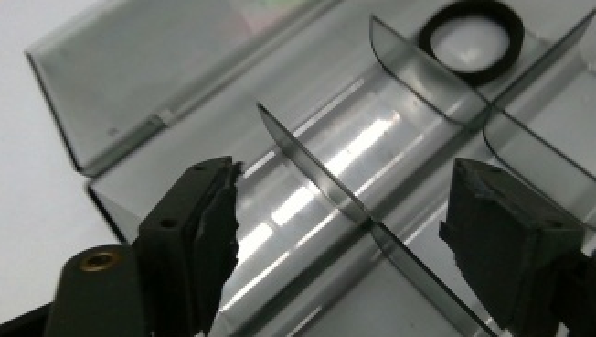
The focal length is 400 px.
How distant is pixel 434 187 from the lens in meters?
0.151

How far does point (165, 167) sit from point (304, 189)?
0.204 ft

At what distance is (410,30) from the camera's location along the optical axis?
0.606 ft

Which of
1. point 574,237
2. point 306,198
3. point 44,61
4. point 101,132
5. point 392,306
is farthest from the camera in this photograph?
point 44,61

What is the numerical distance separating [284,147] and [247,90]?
0.127 ft

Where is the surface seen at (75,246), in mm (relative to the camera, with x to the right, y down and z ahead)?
(-91, 32, 165)

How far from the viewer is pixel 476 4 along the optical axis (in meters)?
0.183

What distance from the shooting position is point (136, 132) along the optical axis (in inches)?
7.27

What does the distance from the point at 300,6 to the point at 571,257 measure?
174 millimetres

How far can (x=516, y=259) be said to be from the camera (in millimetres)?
71

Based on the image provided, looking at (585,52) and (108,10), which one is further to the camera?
(108,10)

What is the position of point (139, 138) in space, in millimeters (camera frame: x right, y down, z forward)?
(-71, -13, 183)

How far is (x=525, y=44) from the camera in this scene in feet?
0.573

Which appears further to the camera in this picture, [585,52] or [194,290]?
[585,52]

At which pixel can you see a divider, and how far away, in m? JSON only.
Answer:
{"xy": [359, 211], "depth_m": 0.135}

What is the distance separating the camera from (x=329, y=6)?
200 mm

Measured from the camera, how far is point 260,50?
194 millimetres

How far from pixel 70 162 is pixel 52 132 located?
21 mm
